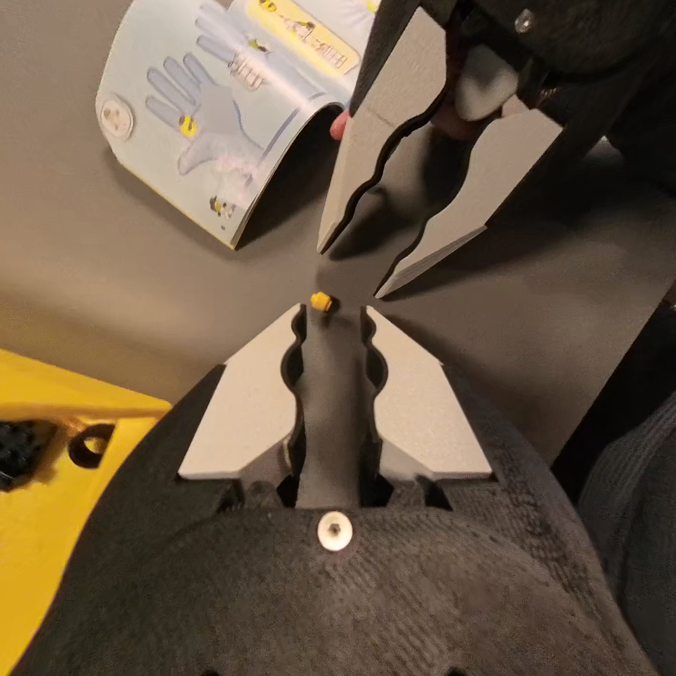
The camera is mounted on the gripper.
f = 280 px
**When you look at this photo, can you tell me which of the two, point <473, 461> or point <300, 496>, is positioned farther away from the camera that took it?**
Point <300, 496> is farther.

**How far does the camera sit from point <211, 465>?**
Around 6.4 cm.

**Now determine: point <393, 469> or point <130, 313>, which is farther from the camera?**
Probably point <130, 313>.

**What's the camera's distance to point <664, 98>?**
Roughly 15.2 cm from the viewpoint.

**What distance separates point <106, 99> from the camera?**
Close to 15.4 cm.

